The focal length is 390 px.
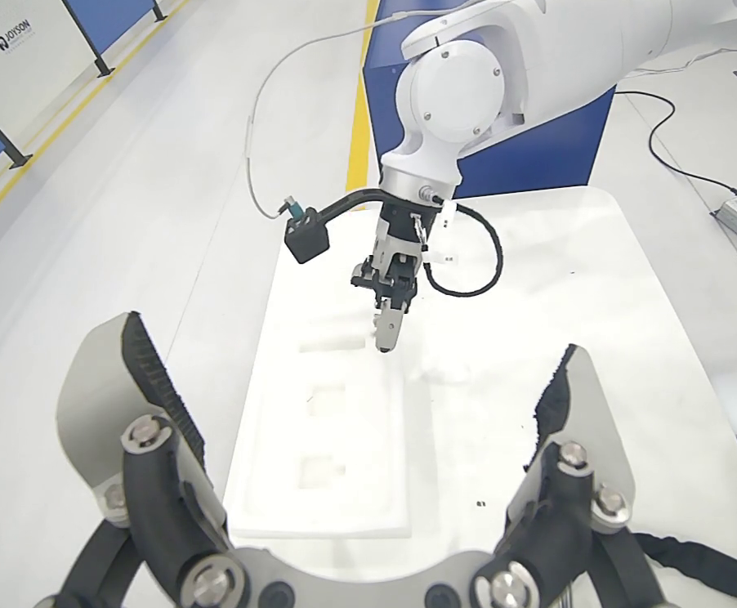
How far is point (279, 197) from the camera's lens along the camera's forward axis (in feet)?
6.174

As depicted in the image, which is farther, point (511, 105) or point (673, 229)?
point (673, 229)

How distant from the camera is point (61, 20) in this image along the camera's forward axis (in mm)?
3073

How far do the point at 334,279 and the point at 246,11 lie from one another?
4453 millimetres

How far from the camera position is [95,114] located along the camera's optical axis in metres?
3.035

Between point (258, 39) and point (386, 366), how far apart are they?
146.52 inches

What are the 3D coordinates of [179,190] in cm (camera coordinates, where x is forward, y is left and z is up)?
(206.4, 99.9, 59.8)

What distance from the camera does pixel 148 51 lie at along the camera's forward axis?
12.361ft

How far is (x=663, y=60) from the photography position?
2074 mm

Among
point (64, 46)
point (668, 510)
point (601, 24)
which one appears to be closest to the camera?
point (601, 24)

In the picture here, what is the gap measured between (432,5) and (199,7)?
16.098 ft

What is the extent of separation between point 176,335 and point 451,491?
1304mm

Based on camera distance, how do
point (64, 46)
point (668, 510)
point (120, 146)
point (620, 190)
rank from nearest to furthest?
point (668, 510)
point (620, 190)
point (120, 146)
point (64, 46)

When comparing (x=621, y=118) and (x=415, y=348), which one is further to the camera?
(x=621, y=118)

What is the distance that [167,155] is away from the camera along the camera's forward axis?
233.5 cm

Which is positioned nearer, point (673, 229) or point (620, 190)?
point (673, 229)

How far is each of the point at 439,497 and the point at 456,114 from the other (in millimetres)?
384

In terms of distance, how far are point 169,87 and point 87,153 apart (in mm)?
881

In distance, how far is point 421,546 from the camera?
397 mm

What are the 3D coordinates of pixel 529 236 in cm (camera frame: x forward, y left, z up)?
(65.1, -26.4, 11.1)

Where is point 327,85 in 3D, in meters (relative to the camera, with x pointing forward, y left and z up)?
(2.537, 0.263, 1.392)

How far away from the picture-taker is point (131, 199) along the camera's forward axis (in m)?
2.100

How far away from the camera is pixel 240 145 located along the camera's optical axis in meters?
2.242
